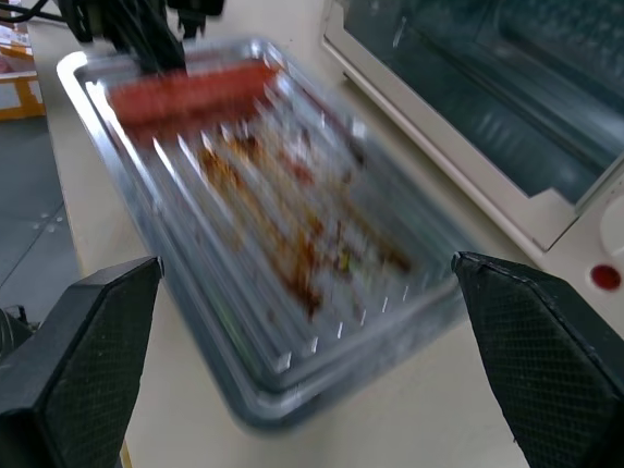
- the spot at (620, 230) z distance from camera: 20.6 cm
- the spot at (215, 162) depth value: 27.2 cm
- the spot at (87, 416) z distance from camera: 6.3 cm
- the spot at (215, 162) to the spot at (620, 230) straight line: 22.1 cm
